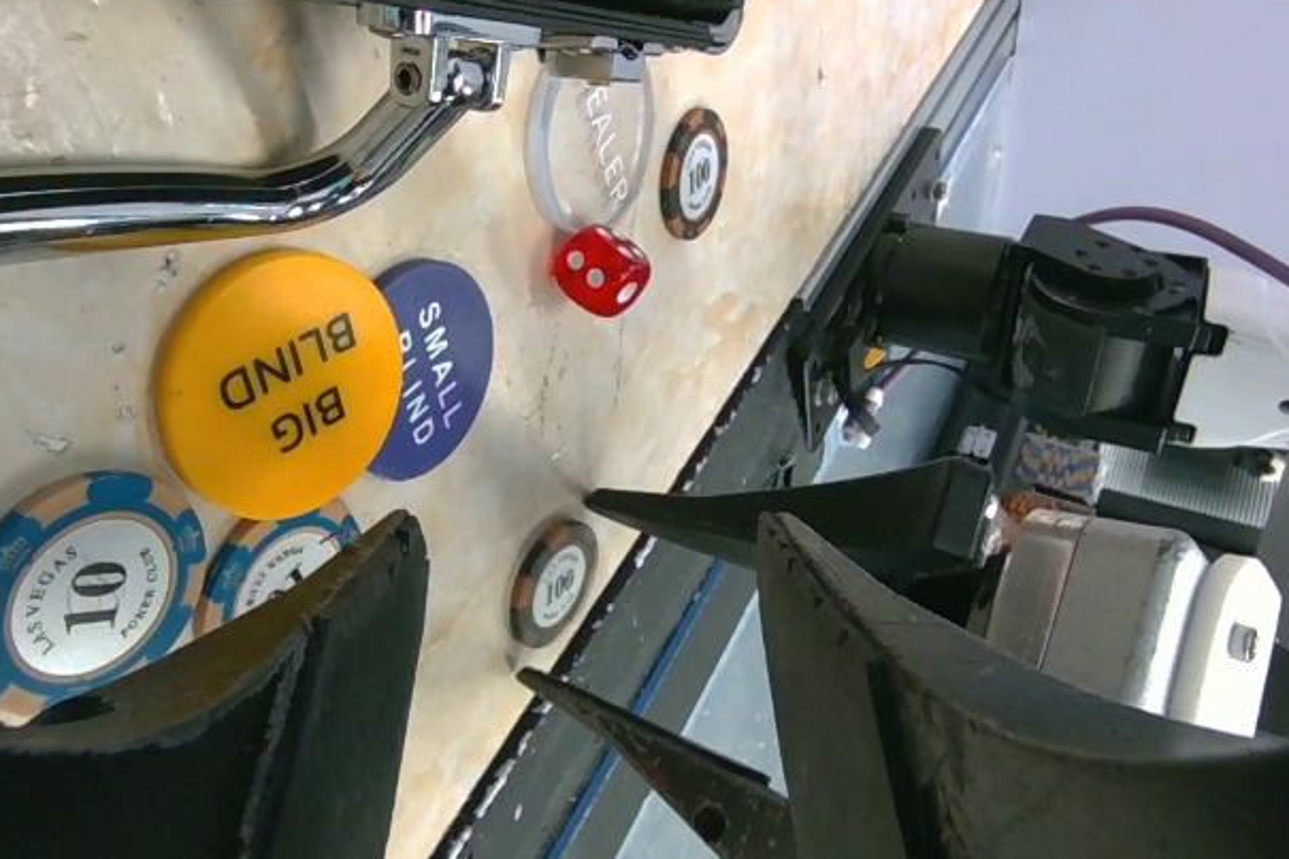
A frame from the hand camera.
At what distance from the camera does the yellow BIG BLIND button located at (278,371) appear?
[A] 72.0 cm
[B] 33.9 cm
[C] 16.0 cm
[C]
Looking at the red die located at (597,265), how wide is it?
2.2 cm.
